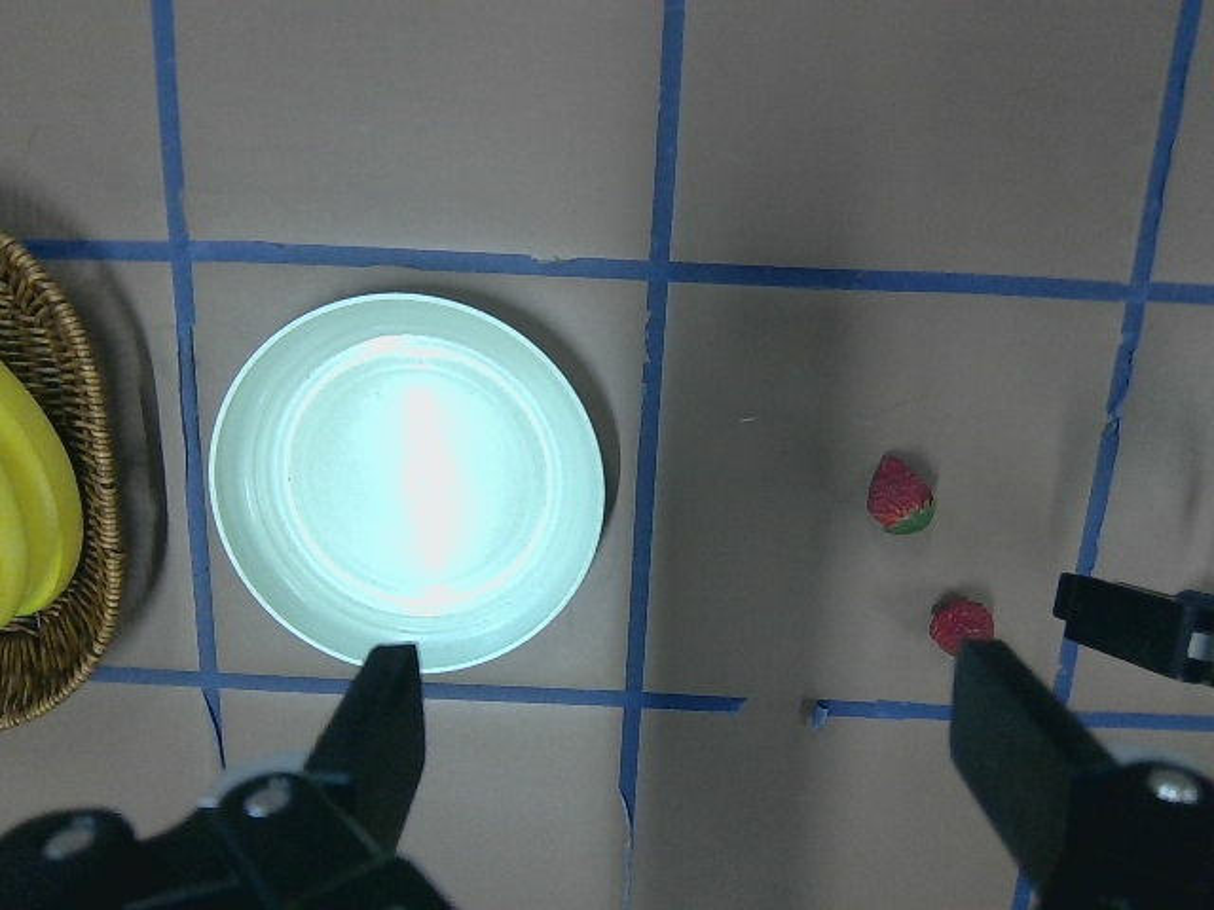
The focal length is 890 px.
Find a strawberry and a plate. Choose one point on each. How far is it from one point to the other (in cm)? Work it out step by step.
Strawberry: at (900, 497), depth ≈ 44.2 cm
Plate: at (406, 463), depth ≈ 45.9 cm
Gap across the image ≈ 25.0 cm
Depth gap = 45.9 - 44.2 = 1.7 cm
Total distance = √(gap across the image² + depth gap²) = √(25.0² + 1.7²) = 25.1 cm
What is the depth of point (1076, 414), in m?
0.46
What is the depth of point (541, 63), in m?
0.42
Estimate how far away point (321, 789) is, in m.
0.11
